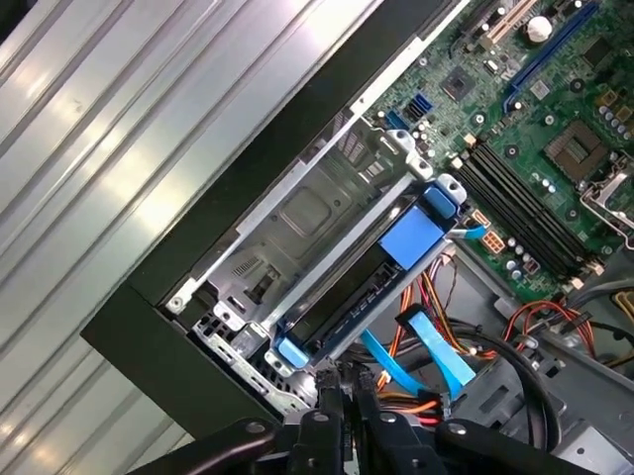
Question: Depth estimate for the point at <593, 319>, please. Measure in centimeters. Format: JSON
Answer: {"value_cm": 35.4}

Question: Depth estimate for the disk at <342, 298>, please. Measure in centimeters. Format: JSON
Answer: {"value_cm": 20.3}

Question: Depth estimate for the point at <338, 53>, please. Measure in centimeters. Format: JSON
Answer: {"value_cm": 17.2}

